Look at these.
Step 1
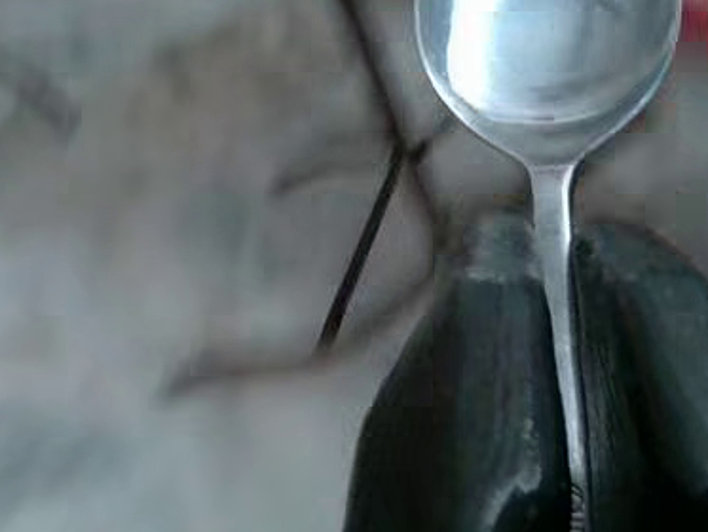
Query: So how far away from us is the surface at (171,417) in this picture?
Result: roughly 991 mm
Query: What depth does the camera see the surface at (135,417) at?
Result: roughly 988 mm
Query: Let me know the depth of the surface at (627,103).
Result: roughly 113 mm
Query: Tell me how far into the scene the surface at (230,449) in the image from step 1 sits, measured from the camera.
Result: roughly 961 mm
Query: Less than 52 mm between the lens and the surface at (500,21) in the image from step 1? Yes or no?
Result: no
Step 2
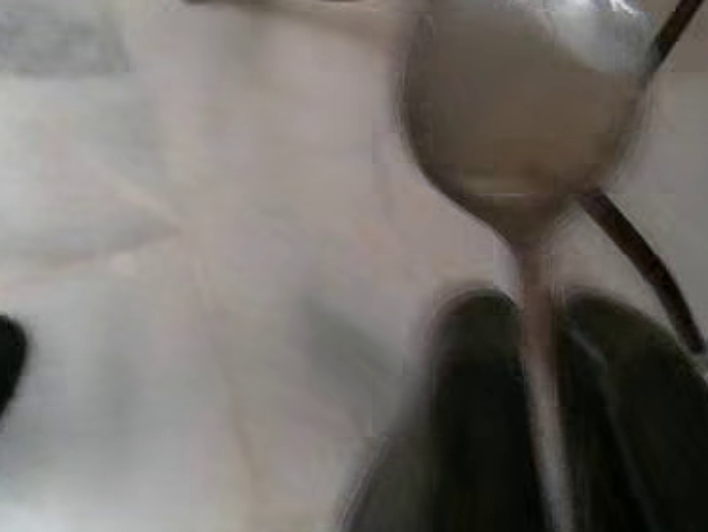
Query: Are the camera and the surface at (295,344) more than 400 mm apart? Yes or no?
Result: yes
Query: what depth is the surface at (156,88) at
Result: roughly 770 mm
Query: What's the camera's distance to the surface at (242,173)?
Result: roughly 741 mm
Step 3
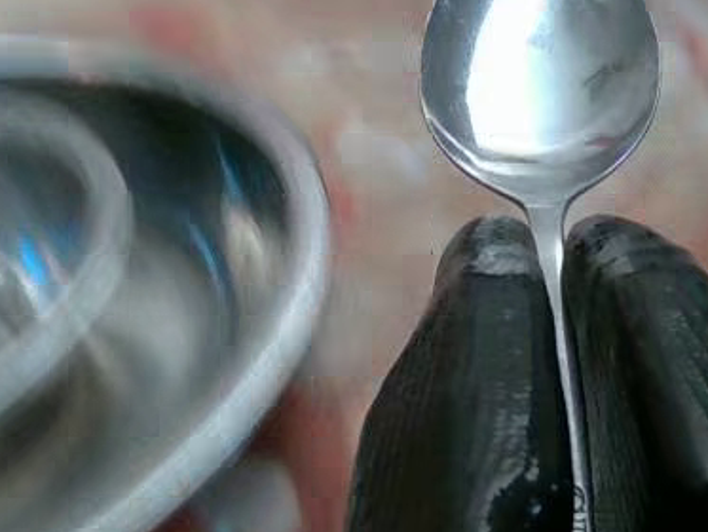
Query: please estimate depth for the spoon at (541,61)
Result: roughly 121 mm
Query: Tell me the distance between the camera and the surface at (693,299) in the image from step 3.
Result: roughly 67 mm
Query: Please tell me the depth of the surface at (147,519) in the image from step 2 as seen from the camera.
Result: roughly 643 mm
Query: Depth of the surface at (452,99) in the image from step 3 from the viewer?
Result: roughly 124 mm
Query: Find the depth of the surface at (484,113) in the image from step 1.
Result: roughly 115 mm
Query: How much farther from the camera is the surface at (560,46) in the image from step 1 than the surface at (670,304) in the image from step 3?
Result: 49 mm
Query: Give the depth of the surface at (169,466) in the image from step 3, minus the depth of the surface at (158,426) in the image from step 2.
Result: -542 mm
